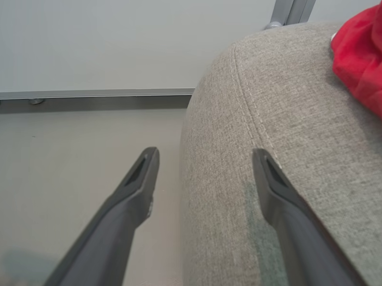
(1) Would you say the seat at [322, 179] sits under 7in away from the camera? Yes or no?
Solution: Yes
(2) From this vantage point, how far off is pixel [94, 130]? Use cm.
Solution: 56.5
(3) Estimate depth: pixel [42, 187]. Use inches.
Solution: 18.3
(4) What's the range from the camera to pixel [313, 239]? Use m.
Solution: 0.065
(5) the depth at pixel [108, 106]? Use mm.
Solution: 620
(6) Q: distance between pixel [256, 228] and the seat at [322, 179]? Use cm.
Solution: 3.7
